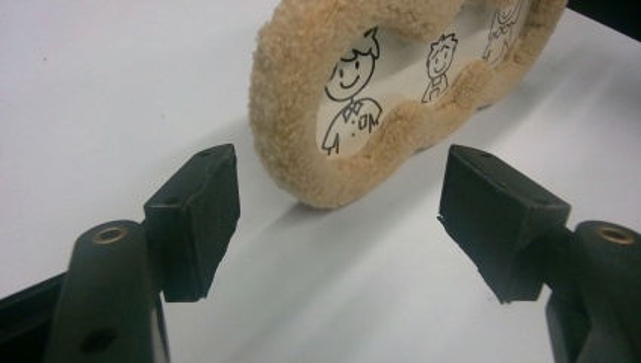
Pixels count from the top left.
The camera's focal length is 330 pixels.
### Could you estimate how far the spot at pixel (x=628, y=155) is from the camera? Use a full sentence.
The spot at pixel (x=628, y=155) appears at a camera distance of 28.5 cm.

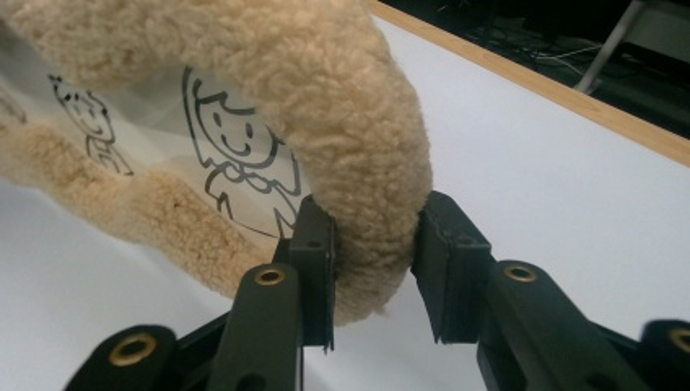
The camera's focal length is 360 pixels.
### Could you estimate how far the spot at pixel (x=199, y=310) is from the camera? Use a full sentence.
The spot at pixel (x=199, y=310) appears at a camera distance of 19.8 cm.

